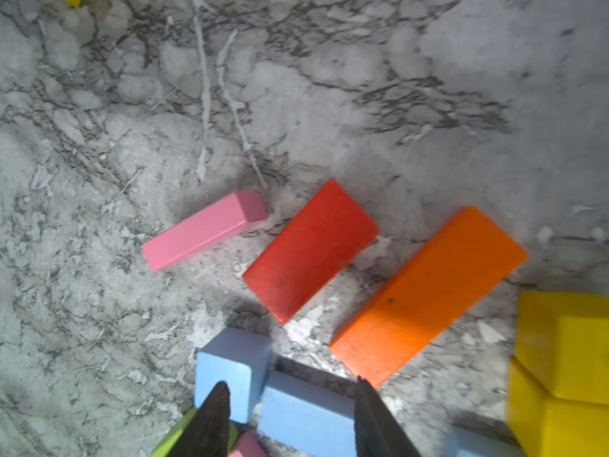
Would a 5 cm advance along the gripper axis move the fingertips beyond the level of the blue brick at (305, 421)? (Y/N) Y
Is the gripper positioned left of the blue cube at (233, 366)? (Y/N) N
